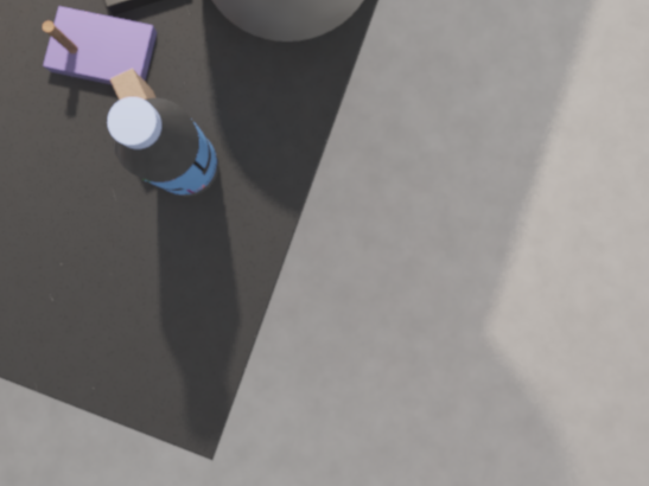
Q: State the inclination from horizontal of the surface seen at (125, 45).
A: 0 degrees
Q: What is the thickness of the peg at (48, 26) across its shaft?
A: 0.01 m
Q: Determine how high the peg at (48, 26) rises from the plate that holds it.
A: 0.05 m
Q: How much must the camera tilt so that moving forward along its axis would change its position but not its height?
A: 86 degrees
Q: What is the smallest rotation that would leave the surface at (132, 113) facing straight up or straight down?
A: 0 degrees
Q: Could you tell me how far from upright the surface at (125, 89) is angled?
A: 90 degrees
